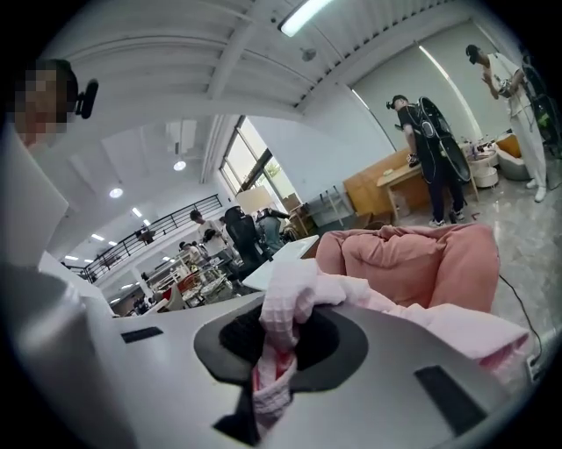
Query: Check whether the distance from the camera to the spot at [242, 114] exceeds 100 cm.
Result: Yes
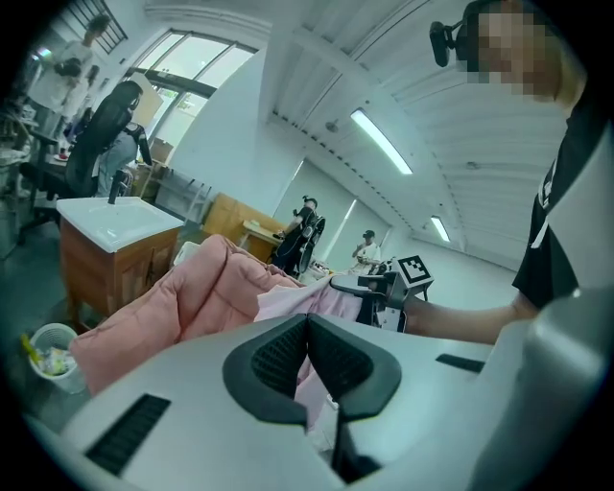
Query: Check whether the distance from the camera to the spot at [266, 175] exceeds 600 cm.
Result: No
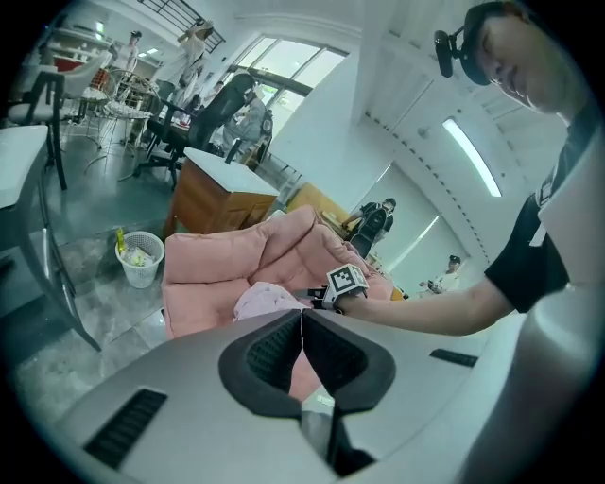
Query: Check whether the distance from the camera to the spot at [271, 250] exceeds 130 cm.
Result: No
